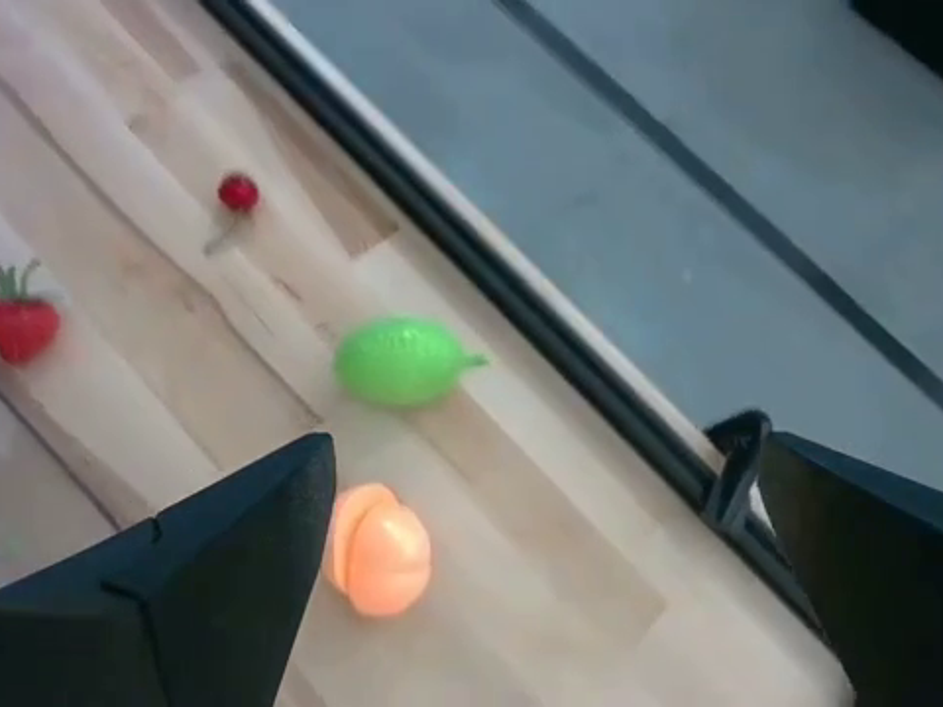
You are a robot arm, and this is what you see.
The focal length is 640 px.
Question: If the red strawberry at (18, 315) were slid straight up to the top edge of the photo, would it still be in the left half?
Answer: yes

Question: In a horizontally flipped copy of this image, which side of the red strawberry at (18, 315) would the green fruit at (401, 360) be on, right or left?
Answer: left

